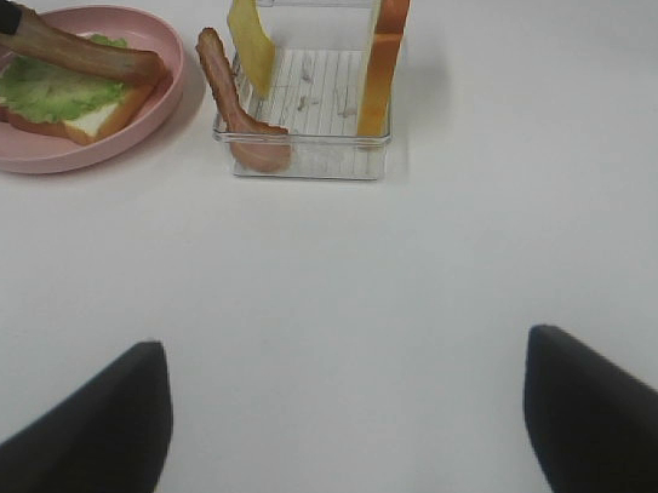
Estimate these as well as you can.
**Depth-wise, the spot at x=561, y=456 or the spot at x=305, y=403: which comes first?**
spot at x=561, y=456

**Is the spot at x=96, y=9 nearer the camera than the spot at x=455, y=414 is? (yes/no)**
No

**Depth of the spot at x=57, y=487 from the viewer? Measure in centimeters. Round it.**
8

